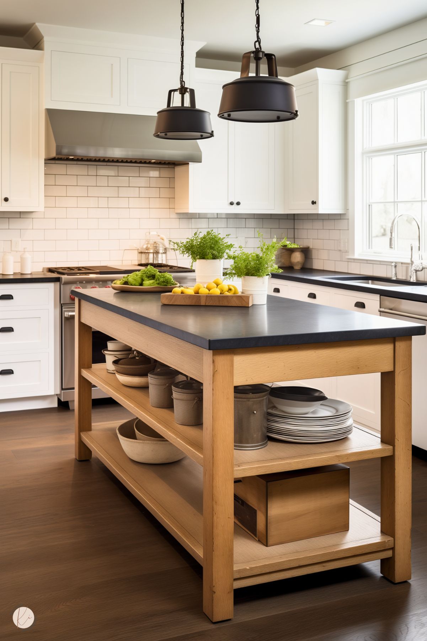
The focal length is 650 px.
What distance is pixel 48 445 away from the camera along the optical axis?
4.16 m

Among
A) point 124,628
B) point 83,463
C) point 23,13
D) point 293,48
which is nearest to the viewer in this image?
point 124,628

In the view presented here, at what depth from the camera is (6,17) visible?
4.67 m

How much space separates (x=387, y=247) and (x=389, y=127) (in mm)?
949

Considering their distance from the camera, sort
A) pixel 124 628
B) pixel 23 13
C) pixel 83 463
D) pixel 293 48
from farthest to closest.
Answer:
pixel 293 48 > pixel 23 13 > pixel 83 463 > pixel 124 628

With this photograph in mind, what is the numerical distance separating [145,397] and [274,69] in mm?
1618

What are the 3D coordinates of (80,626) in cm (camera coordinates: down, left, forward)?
(103, 45, 219)

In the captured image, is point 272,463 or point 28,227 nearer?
point 272,463

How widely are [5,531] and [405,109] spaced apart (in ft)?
13.4

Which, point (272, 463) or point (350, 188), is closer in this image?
point (272, 463)

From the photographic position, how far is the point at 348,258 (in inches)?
220

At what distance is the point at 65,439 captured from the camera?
170 inches

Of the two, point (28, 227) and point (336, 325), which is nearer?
point (336, 325)

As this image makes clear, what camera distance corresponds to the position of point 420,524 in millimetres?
2943

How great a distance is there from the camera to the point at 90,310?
3.70 metres

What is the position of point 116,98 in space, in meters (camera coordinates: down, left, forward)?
(-1.75, 0.76, 5.10)

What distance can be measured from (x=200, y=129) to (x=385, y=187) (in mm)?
2493

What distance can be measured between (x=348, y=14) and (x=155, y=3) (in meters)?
1.37

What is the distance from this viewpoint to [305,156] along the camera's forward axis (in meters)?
5.62

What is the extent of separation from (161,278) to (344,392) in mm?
1717

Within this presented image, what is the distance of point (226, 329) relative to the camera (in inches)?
91.5

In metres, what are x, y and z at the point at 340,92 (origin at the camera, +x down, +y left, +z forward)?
(-1.93, -1.07, 5.47)

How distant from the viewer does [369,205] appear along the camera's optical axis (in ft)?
17.9
